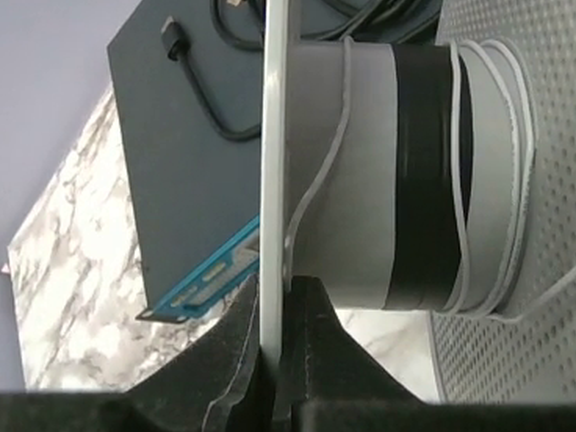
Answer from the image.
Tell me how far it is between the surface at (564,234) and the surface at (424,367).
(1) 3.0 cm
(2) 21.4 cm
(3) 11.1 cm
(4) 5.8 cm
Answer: (2)
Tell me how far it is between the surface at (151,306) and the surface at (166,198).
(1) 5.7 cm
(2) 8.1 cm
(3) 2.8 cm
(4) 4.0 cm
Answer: (2)
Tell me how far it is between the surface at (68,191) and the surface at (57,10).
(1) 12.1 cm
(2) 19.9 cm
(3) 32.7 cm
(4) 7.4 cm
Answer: (2)
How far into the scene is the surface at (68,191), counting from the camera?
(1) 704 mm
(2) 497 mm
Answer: (1)
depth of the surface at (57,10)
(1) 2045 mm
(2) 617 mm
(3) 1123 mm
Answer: (2)
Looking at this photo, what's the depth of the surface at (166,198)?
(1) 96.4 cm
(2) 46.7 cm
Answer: (2)
